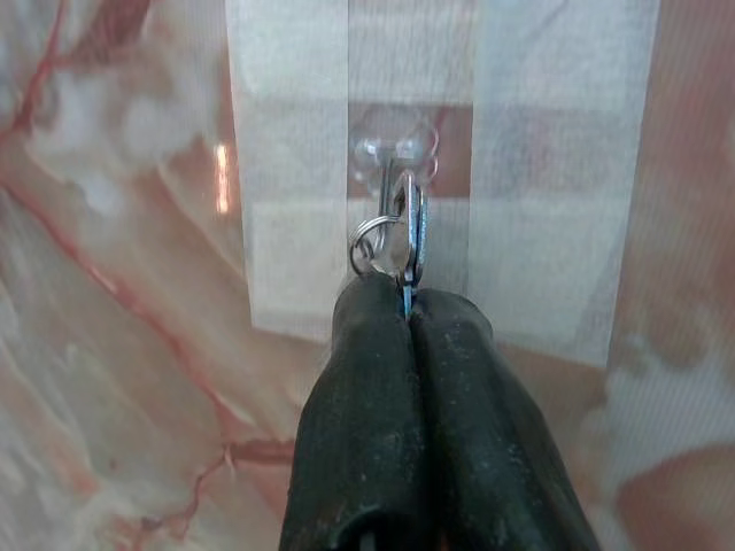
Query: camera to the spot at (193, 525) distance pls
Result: Maybe 206 millimeters.
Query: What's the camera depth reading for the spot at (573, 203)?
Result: 104 millimeters.
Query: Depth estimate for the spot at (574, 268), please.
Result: It's roughly 108 millimeters from the lens.
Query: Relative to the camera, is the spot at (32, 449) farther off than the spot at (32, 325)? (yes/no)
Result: Yes
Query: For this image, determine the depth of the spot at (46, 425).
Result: 223 millimeters or so.
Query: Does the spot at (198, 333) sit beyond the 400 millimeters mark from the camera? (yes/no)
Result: No
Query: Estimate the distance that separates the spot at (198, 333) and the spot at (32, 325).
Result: Estimated: 93 millimeters.
